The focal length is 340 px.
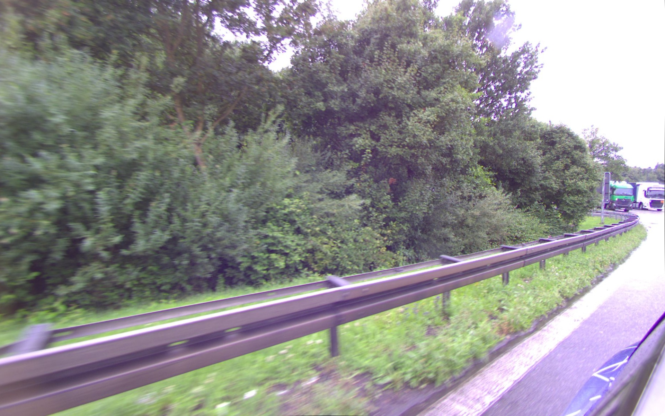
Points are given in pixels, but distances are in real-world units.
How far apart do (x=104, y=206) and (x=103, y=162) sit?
0.65 meters

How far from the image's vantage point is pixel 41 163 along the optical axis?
4503mm

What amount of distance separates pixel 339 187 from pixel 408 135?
2.50 meters

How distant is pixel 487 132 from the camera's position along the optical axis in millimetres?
15552

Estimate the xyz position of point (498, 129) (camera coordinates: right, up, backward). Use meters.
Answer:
(7.75, 3.25, -15.60)

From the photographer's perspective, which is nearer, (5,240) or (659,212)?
(5,240)

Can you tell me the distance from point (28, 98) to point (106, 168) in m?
1.30

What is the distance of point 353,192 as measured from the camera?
33.1 ft

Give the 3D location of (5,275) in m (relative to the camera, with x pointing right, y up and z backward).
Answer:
(-4.63, -0.98, -4.94)

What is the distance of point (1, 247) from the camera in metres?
5.12

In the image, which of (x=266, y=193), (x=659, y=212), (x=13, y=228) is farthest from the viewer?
(x=659, y=212)

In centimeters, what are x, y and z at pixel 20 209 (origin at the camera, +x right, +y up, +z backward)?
(-392, -7, -439)

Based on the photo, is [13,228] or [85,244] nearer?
[13,228]

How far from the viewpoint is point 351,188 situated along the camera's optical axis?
1016cm

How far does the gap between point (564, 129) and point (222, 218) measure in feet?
74.8

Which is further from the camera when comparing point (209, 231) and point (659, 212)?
point (659, 212)

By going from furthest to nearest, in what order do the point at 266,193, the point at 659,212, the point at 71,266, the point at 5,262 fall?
the point at 659,212 > the point at 266,193 > the point at 71,266 > the point at 5,262

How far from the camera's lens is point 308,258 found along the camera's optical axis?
8645 mm

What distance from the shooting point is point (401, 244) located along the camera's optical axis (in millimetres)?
10951

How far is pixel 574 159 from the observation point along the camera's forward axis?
22.0 meters

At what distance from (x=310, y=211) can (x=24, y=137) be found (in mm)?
5682

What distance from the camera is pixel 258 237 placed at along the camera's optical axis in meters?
7.60

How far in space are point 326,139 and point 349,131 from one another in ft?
7.97
